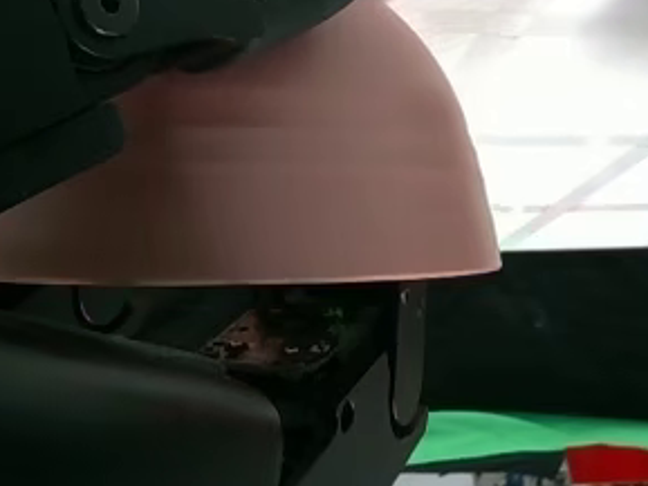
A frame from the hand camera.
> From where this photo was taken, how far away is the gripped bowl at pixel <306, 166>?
12 cm
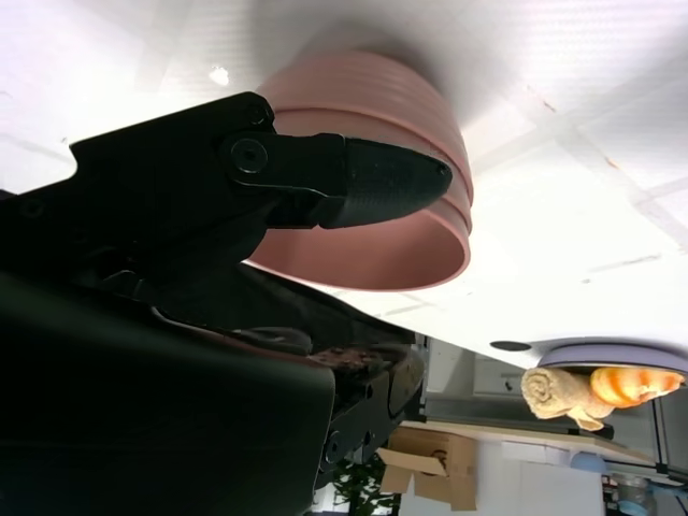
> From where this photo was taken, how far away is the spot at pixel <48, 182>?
37 cm
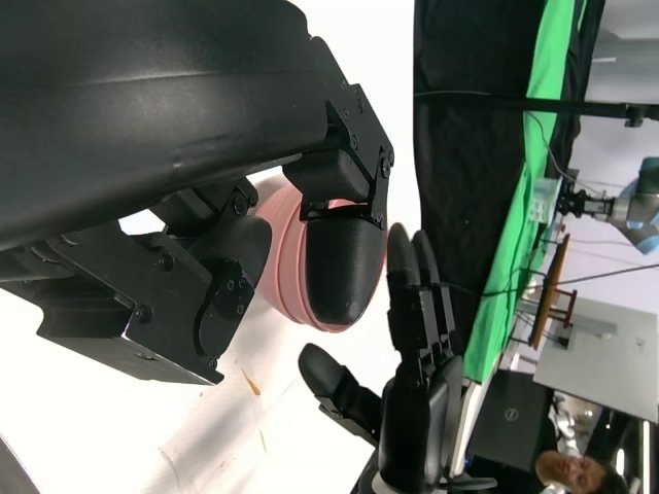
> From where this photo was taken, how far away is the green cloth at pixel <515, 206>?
89 cm
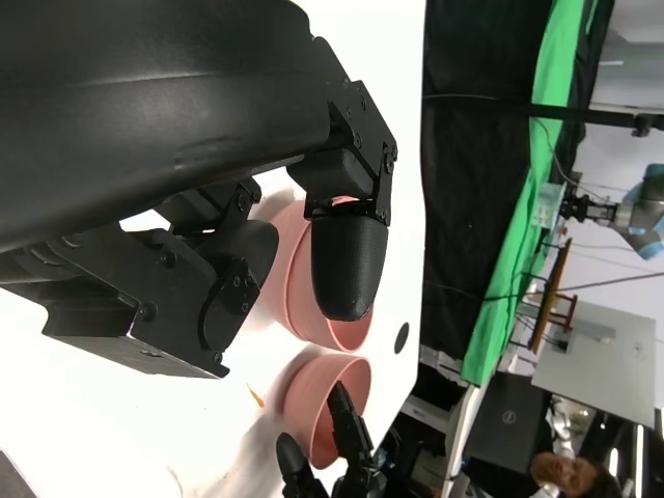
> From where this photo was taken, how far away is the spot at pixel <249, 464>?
41 cm
